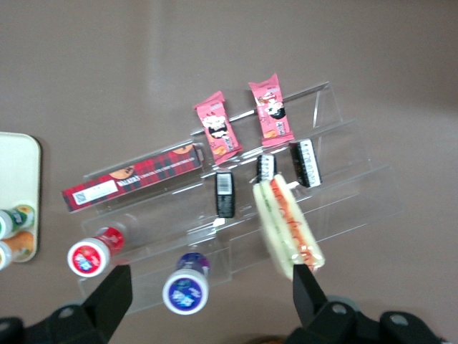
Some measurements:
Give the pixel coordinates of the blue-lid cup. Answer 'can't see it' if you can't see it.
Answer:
186,290
